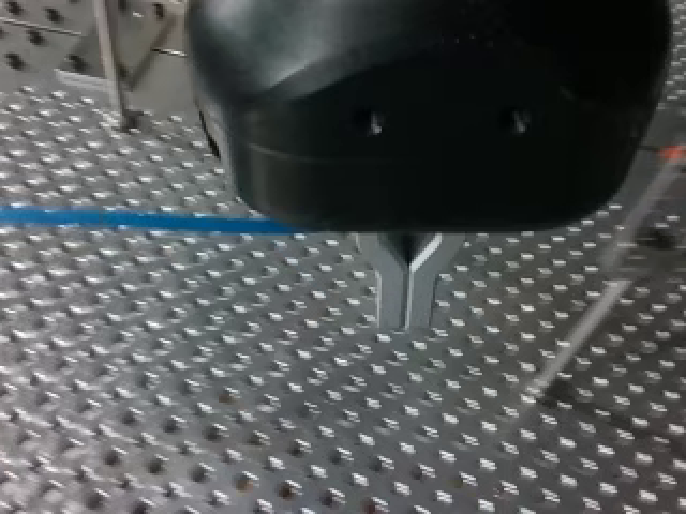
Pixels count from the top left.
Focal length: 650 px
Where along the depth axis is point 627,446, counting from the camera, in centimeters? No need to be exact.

33

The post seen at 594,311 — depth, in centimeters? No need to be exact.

29

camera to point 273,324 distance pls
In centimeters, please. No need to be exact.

35

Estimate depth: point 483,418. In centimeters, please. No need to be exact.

33

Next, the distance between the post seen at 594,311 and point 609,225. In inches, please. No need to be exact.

6

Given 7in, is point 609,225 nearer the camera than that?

nope

